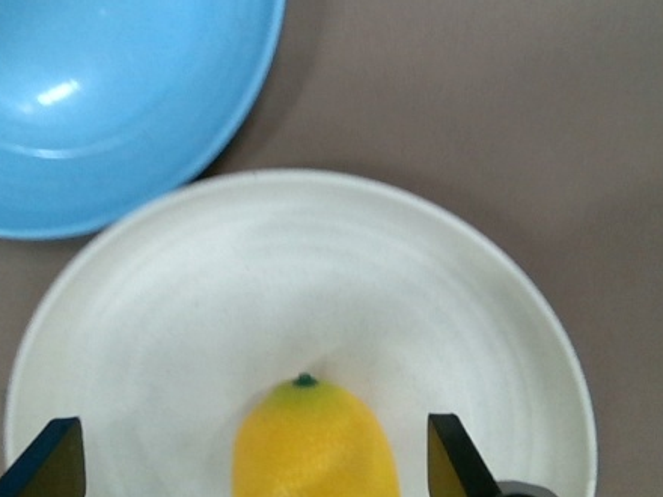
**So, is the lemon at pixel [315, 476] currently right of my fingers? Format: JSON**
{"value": true}

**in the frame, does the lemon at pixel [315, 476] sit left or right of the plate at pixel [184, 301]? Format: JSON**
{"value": "right"}

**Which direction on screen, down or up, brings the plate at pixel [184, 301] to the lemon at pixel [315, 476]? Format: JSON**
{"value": "down"}

